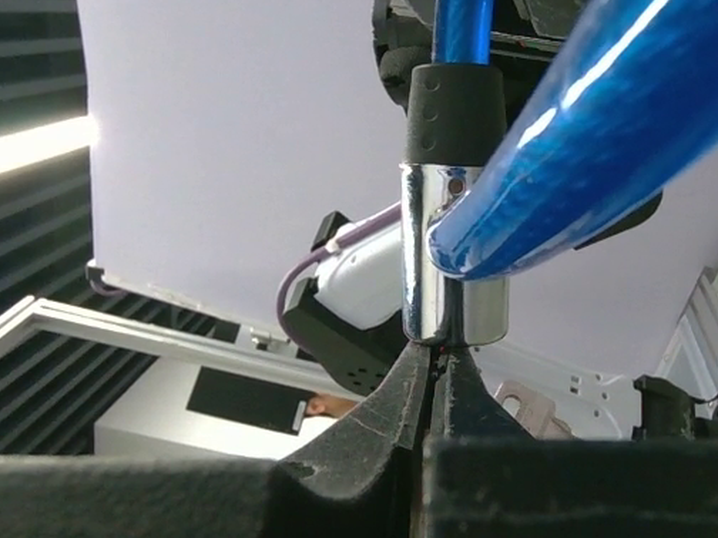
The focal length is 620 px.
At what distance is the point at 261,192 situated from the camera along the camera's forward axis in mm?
896

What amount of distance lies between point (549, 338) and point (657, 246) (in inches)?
7.86

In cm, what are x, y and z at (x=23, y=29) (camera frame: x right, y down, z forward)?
(-124.5, -90.6, 257.6)

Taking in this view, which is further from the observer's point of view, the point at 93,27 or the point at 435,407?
the point at 93,27

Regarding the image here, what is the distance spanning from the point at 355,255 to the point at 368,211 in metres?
0.451

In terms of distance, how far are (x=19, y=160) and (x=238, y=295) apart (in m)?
1.795

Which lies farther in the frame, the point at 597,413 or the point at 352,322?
the point at 597,413

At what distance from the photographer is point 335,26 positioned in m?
0.740

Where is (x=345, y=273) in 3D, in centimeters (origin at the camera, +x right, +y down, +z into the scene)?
(-0.7, 0.3, 41.7)

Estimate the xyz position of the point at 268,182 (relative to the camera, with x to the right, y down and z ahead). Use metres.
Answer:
(-0.120, -0.118, 0.885)

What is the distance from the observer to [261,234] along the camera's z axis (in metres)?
0.935

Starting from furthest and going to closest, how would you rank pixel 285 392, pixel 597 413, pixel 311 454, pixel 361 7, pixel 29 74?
pixel 29 74, pixel 285 392, pixel 361 7, pixel 597 413, pixel 311 454

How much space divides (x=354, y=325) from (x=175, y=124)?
55.3 cm

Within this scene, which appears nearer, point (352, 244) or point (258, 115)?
point (352, 244)

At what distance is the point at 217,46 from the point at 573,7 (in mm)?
733

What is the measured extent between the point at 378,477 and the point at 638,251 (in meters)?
0.782

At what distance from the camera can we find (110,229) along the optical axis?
3.380 feet

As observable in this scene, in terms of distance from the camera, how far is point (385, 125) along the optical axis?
78.3 centimetres

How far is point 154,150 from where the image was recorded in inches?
36.20

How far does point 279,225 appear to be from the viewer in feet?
3.006

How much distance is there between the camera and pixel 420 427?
0.090 metres

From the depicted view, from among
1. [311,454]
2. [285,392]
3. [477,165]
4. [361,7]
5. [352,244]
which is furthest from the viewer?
[285,392]

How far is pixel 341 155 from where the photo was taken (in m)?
0.826
